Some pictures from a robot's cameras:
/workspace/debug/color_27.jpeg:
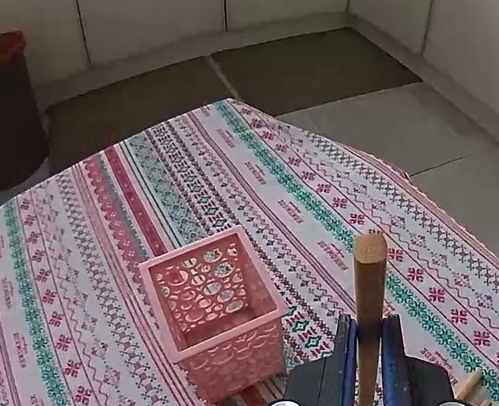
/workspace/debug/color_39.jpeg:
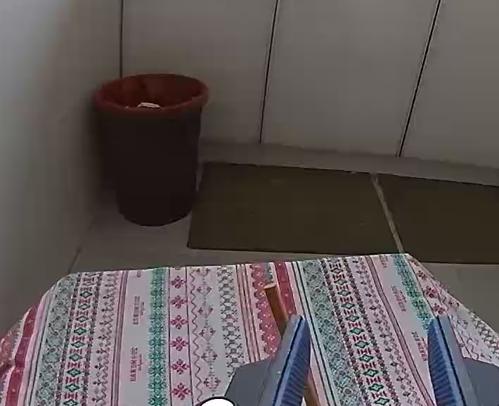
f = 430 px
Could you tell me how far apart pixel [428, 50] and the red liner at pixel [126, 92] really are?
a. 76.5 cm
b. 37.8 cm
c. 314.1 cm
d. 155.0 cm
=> a
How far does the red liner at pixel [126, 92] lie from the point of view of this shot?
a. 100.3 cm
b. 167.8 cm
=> a
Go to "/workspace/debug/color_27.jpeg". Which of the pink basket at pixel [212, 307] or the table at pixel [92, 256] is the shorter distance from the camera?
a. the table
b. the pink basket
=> b
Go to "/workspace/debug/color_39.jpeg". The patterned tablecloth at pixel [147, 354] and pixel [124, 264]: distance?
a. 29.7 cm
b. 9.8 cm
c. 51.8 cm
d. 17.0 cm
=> c
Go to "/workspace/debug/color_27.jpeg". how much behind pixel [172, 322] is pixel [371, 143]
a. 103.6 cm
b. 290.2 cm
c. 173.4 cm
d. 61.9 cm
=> d
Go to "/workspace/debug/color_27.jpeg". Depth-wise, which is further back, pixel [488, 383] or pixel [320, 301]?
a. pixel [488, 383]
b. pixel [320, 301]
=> b
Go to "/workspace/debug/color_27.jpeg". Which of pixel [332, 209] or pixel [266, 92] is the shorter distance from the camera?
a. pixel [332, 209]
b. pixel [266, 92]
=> a
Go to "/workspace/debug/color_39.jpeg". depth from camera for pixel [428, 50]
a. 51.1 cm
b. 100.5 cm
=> b
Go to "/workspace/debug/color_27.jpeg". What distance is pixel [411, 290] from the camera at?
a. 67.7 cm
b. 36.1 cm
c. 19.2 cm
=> b
